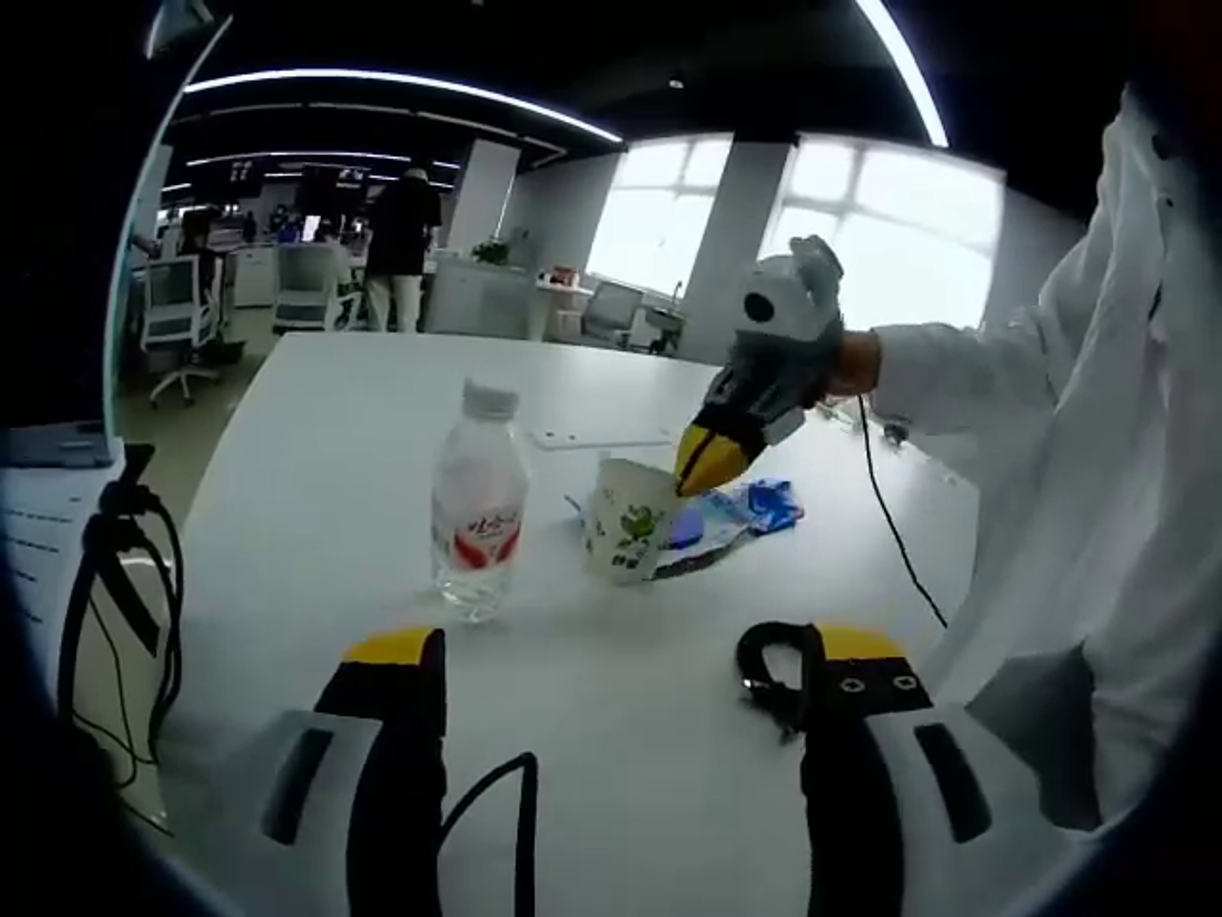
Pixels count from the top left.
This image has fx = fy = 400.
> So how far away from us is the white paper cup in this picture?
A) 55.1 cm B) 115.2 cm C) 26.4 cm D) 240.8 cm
C
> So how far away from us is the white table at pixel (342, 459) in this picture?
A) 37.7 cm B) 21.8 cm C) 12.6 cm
A
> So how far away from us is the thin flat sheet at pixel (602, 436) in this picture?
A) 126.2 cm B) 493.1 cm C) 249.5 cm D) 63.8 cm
D
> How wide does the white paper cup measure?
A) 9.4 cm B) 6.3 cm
B
